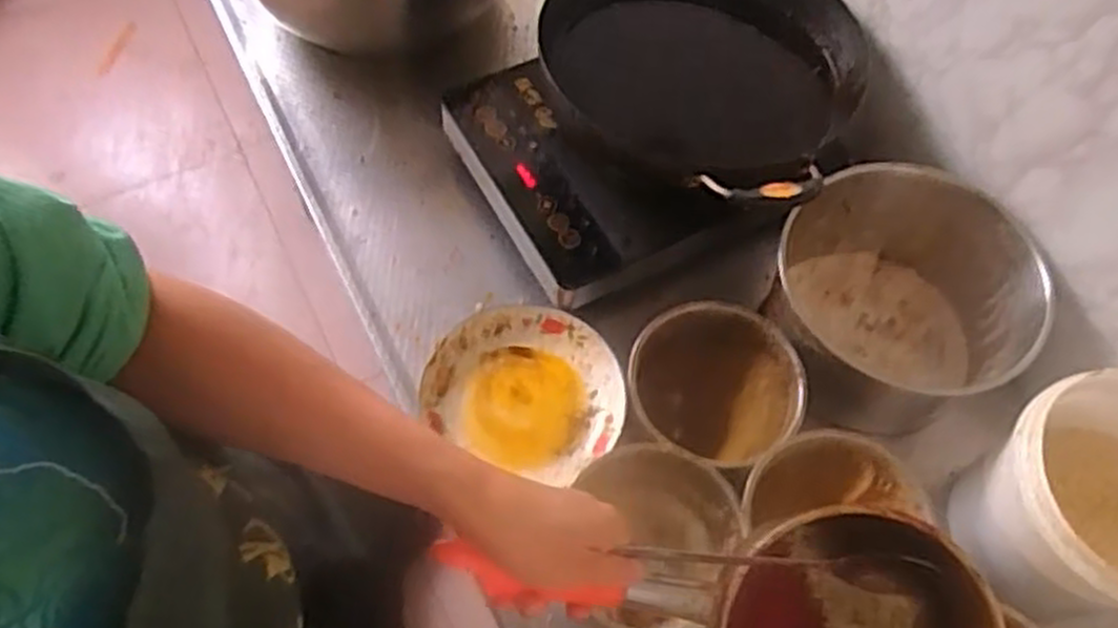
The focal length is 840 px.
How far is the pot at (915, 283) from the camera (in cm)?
80.7
